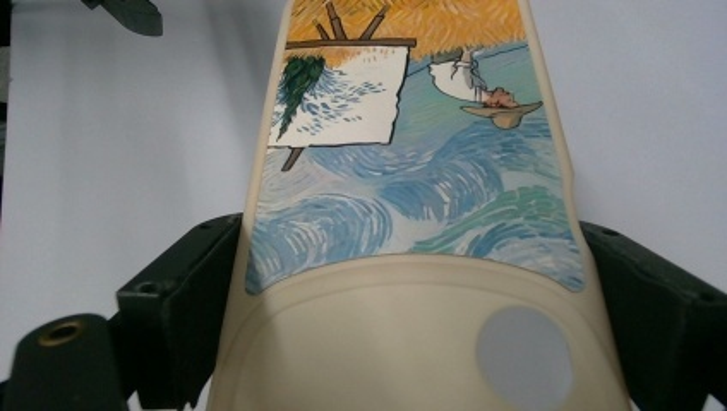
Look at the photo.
If I'm looking through this camera, how far away is pixel (381, 84) in inches?
3.6 in

Locate the case with one point.
(412, 213)

